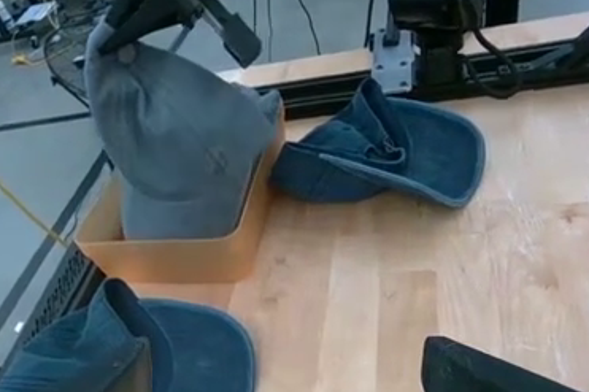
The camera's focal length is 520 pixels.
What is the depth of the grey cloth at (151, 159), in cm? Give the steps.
Physical span: about 18.8 cm
Edges: (123, 230), (191, 62)
Span in the image = sqrt((191 - 123)^2 + (230 - 62)^2) = 181 px
Depth = focal length * physical span / span in the image = 520 * 18.8 / 181 = 54.0 cm
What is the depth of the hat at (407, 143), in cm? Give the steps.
Physical span: about 19.3 cm
Edges: (302, 139), (483, 146)
Span in the image = sqrt((483 - 302)^2 + (146 - 139)^2) = 181 px
Depth = focal length * physical span / span in the image = 520 * 19.3 / 181 = 55.4 cm
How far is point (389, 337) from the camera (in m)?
0.424
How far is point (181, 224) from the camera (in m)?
0.524
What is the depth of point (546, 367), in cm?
37.0
